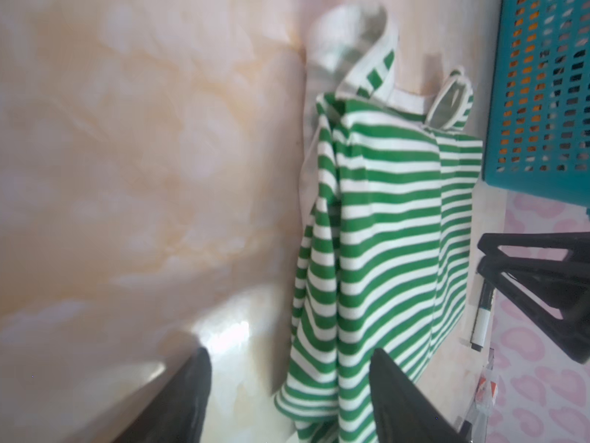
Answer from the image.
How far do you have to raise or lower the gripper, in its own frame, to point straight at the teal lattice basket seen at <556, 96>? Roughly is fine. The TCP, moving up or down in the end effector's frame to center on the teal lattice basket seen at <556, 96>, needs to go 8 centimeters up.
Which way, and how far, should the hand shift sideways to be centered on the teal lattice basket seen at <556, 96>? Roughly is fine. The sideways correction needed to align the end effector with the teal lattice basket seen at <556, 96> is 29 centimeters right.
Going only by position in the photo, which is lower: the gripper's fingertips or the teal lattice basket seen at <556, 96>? The gripper's fingertips are lower in the photo.
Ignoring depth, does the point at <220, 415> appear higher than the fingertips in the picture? No.
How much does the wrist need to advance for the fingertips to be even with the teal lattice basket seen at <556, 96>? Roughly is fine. Depth-wise, along the approach, the teal lattice basket seen at <556, 96> lies in front of the fingers by 22 centimeters.
